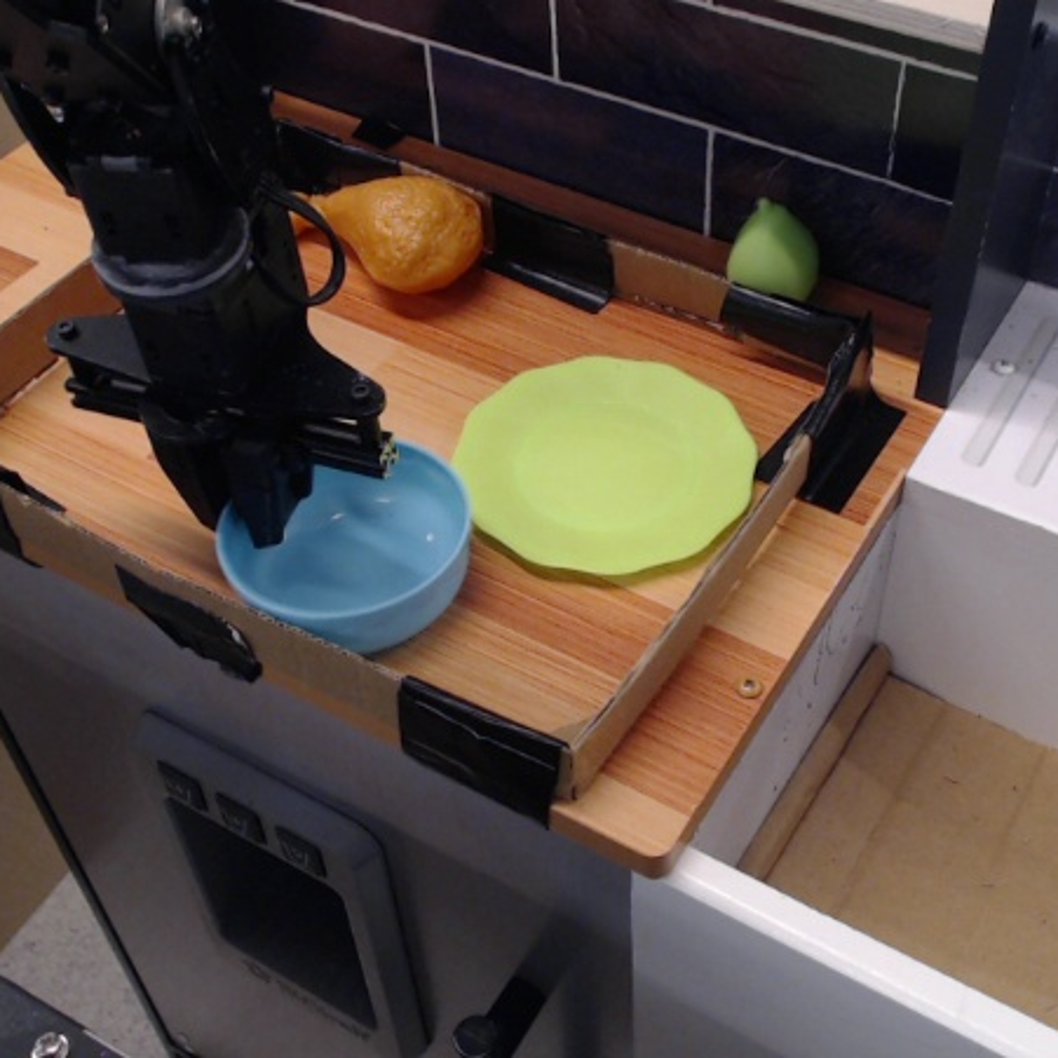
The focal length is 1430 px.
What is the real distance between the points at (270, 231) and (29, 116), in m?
0.074
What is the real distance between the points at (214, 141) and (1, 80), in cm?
4.7
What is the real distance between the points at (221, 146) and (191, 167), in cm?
0.9
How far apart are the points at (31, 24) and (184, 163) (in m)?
0.065
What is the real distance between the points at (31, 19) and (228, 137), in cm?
7.1
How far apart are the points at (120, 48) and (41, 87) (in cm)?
2.8
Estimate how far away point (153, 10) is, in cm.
30.7
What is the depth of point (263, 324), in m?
0.393
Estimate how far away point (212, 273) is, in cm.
35.6
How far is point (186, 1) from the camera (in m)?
0.315
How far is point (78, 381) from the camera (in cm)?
42.1
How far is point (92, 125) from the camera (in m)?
0.340
